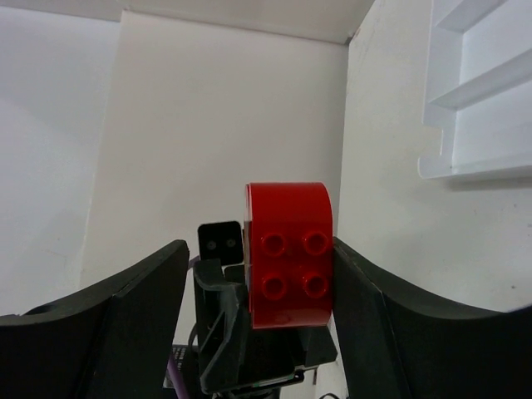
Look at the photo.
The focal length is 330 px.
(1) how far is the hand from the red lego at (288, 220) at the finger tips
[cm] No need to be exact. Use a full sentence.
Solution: The distance separating the red lego from the fingertips is 3 centimetres.
